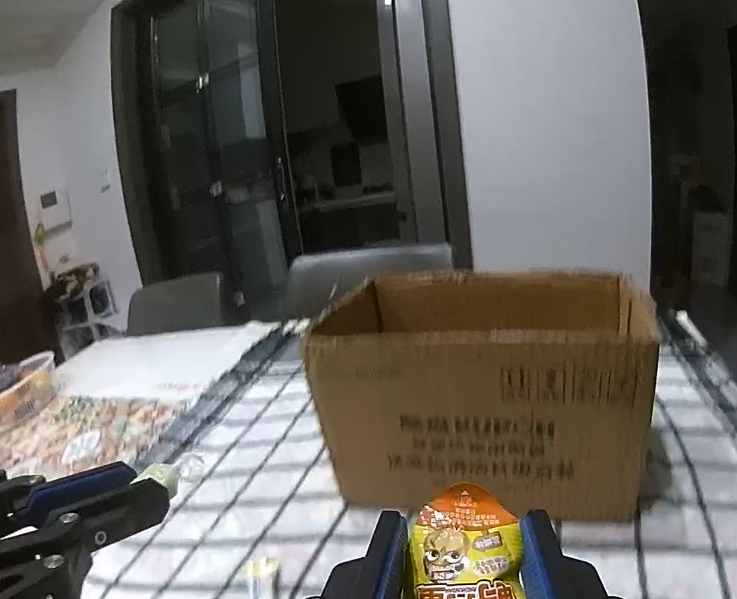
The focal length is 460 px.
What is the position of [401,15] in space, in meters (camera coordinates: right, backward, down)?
(0.058, -1.500, -1.095)

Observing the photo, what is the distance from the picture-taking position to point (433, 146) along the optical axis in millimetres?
1512

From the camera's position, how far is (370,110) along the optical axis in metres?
3.604

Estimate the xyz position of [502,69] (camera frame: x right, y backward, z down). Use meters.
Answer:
(0.370, -1.268, -0.744)

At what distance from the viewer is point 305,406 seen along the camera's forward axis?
1.781 feet

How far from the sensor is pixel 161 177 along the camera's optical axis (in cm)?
199.5

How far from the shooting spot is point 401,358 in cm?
28.0

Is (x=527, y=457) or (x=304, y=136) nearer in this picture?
(x=527, y=457)

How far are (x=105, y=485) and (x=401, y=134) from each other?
172.8cm

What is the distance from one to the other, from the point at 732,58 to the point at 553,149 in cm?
252.7

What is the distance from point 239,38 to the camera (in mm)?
1653

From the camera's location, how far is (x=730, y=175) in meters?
2.550

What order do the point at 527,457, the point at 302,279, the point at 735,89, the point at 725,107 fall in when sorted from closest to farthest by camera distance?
the point at 527,457 < the point at 302,279 < the point at 735,89 < the point at 725,107

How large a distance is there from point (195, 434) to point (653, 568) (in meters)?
0.512

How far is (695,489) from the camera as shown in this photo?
270 mm

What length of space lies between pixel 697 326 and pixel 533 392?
2.620 meters

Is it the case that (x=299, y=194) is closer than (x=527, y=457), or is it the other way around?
(x=527, y=457)
